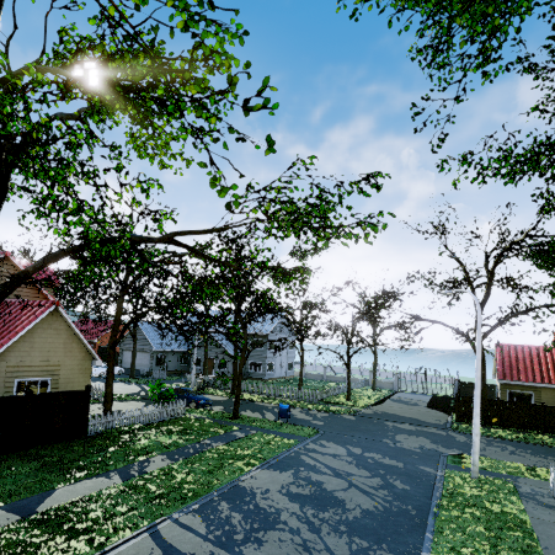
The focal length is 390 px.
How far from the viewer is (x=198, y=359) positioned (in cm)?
5118

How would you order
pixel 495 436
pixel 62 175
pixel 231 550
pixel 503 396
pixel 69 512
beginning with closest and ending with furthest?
pixel 62 175 → pixel 231 550 → pixel 69 512 → pixel 495 436 → pixel 503 396

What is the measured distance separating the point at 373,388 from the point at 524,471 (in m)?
32.1

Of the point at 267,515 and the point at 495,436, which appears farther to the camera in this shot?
the point at 495,436

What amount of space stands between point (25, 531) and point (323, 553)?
309 inches

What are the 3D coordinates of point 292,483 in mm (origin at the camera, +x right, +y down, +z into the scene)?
(541, 8154, 14903)

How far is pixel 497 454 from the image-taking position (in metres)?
22.6

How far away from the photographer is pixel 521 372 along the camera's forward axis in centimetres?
3666

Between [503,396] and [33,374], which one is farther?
[503,396]

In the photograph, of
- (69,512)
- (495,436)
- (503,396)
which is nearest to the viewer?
(69,512)

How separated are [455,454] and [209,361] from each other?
34423 mm

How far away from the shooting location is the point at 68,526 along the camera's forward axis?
9.72 m

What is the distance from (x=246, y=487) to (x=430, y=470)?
941 centimetres

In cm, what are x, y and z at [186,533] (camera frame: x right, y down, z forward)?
(-255, 715, 1016)

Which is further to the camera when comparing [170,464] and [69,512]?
[170,464]

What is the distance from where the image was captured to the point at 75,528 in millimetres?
9655

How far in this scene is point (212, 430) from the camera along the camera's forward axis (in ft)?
70.7

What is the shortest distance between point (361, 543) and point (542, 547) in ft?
17.4

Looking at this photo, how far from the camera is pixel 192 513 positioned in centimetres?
1142

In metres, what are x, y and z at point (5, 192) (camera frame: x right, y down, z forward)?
(-5.79, -1.77, 8.12)

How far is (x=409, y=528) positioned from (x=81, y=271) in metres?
12.7

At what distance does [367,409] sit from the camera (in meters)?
35.8

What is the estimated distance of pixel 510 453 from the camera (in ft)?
75.9
